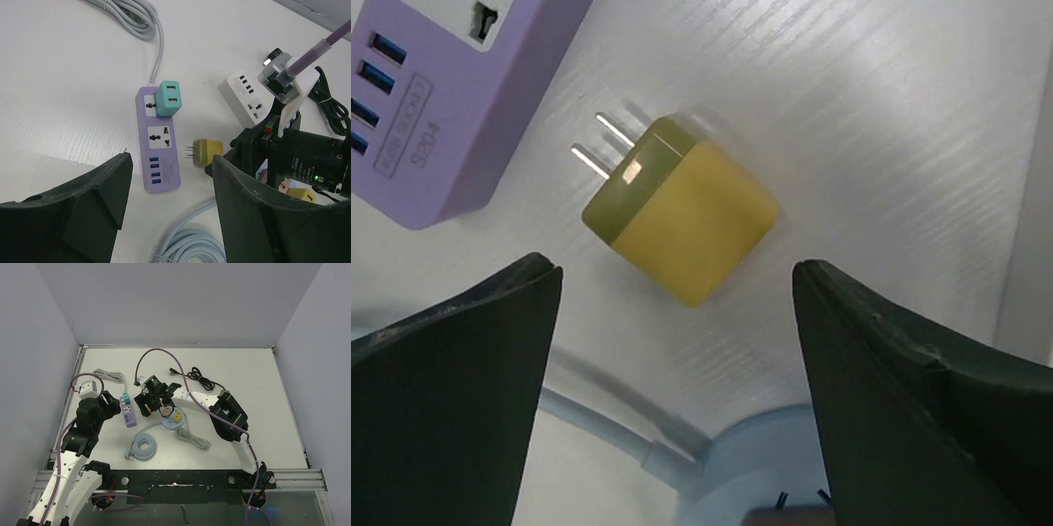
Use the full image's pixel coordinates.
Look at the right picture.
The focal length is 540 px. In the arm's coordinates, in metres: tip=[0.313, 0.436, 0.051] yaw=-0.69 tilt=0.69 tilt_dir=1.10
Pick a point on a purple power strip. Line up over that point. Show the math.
Purple power strip: at (467, 47)
Where the gripper would land: (678, 256)
Gap right in the picture ≈ -0.059 m
Gap up in the picture ≈ 0.058 m
Picture right, in the arm's axes = (cos(yaw), sin(yaw)) = (cos(-0.69), sin(-0.69)) = (0.771, -0.637)
Picture up, in the arm's axes = (-sin(yaw), cos(yaw)) = (0.637, 0.771)
Move = gap right × picture right + gap up × picture up = -0.059 × (0.771, -0.637) + 0.058 × (0.637, 0.771) = (-0.009, 0.082) m
Target = tip + move = (0.313, 0.436) + (-0.009, 0.082) = (0.304, 0.518) m
Distance to move = √((-0.009)² + 0.082²) = 0.082 m
Lined up before the move (within 0.02 m)? 0.082 ≥ 0.02, so no
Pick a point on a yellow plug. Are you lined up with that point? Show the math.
Yellow plug: at (685, 210)
Where the gripper would land: (678, 256)
Gap right in the picture ≈ 0.002 m
Gap up in the picture ≈ 0.013 m
Picture right, in the arm's axes = (cos(yaw), sin(yaw)) = (cos(-0.69), sin(-0.69)) = (0.771, -0.637)
Picture up, in the arm's axes = (-sin(yaw), cos(yaw)) = (0.637, 0.771)
Move = gap right × picture right + gap up × picture up = 0.002 × (0.771, -0.637) + 0.013 × (0.637, 0.771) = (0.010, 0.009) m
Target = tip + move = (0.313, 0.436) + (0.010, 0.009) = (0.323, 0.445) m
Distance to move = √(0.010² + 0.009²) = 0.013 m
Lined up (within 0.02 m)? 0.013 < 0.02, so yes
